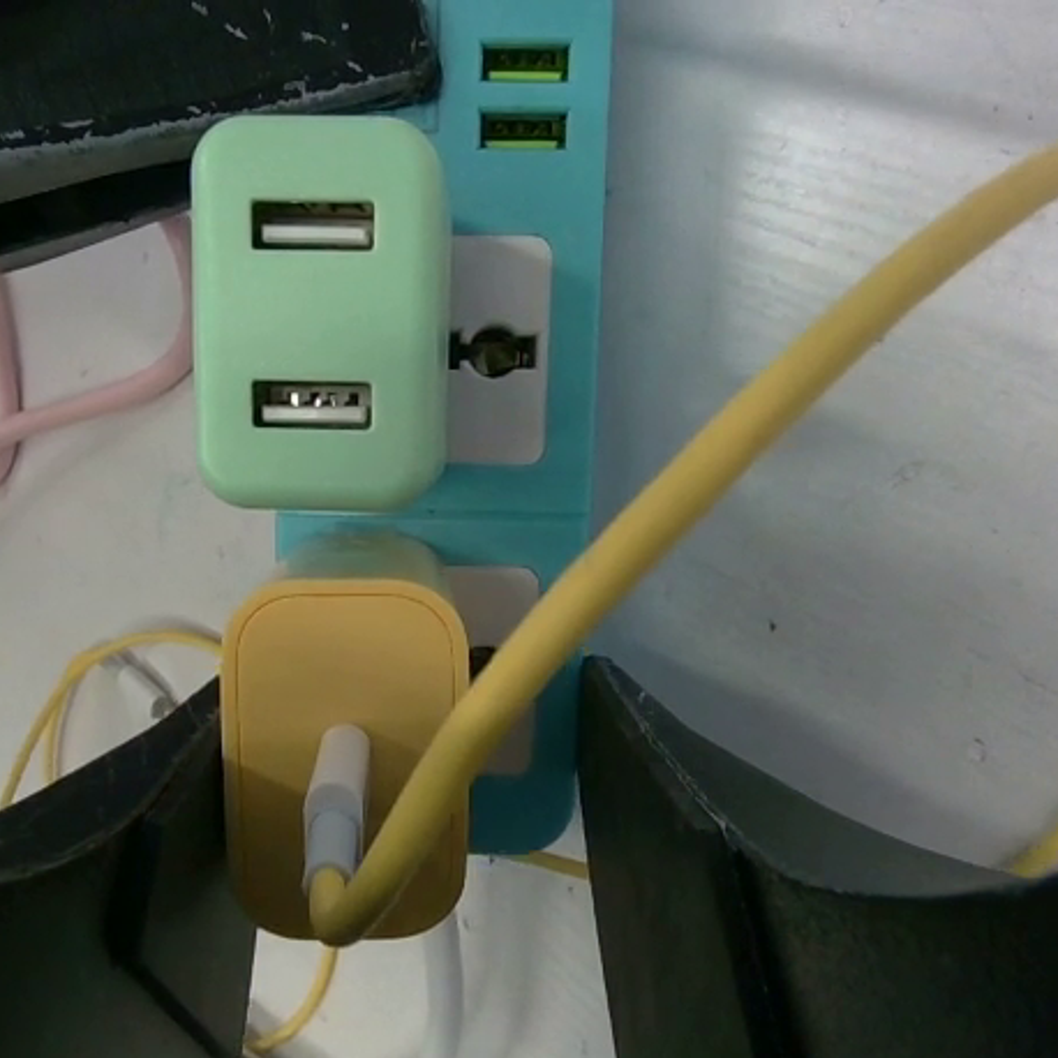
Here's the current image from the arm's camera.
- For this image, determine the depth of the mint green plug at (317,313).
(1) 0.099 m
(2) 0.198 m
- 1
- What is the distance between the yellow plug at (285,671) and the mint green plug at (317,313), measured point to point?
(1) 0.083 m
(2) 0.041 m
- 2
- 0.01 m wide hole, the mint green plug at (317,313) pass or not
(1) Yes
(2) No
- 2
